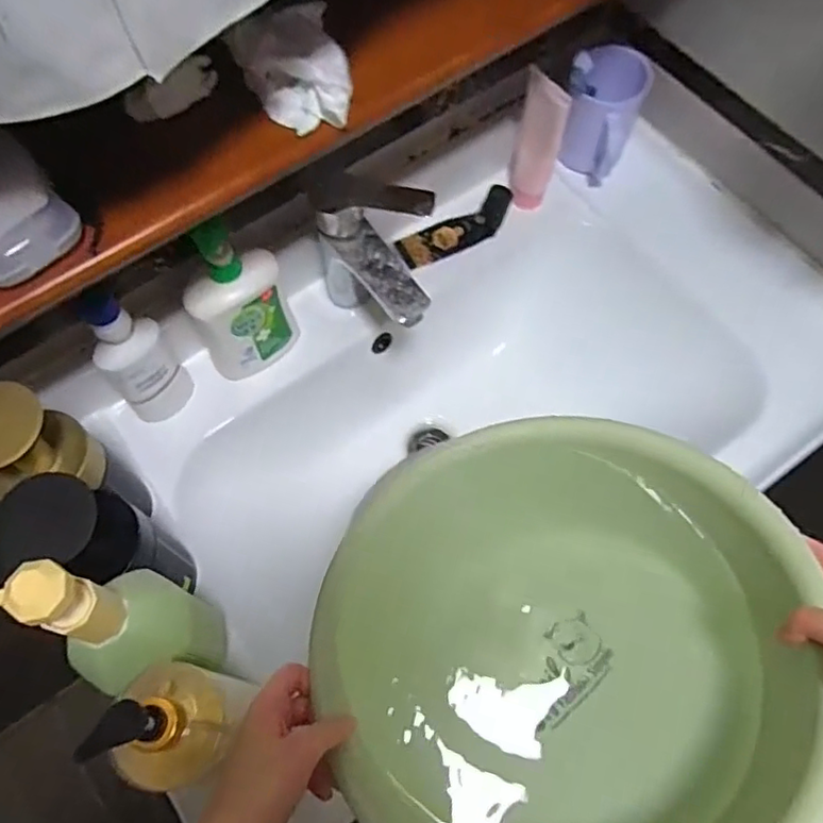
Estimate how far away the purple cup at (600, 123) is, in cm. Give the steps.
Opposite edges: (626, 46), (573, 172)
True span: about 15.3 cm
Span in pixels = sqrt((626 - 573)^2 + (172 - 46)^2) = 137 px
Focal length: about 640 px
Depth = focal length * true span / span in pixels = 640 * 15.3 / 137 = 71.5 cm
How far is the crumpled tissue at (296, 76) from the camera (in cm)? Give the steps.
Opposite edges: (286, 6), (339, 128)
True span: about 9.1 cm
Span in pixels = sqrt((339 - 286)^2 + (128 - 6)^2) = 133 px
Depth = focal length * true span / span in pixels = 640 * 9.1 / 133 = 43.8 cm
